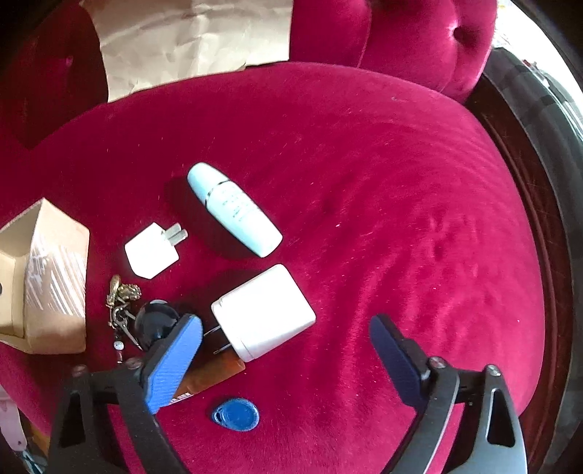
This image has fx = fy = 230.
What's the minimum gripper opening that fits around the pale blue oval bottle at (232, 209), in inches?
1.0

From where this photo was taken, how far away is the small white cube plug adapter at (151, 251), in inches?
5.2

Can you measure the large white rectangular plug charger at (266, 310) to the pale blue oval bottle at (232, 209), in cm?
6.9

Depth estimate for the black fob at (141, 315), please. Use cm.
11.2

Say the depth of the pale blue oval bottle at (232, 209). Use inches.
5.6

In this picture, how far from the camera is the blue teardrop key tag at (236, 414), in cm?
12.4

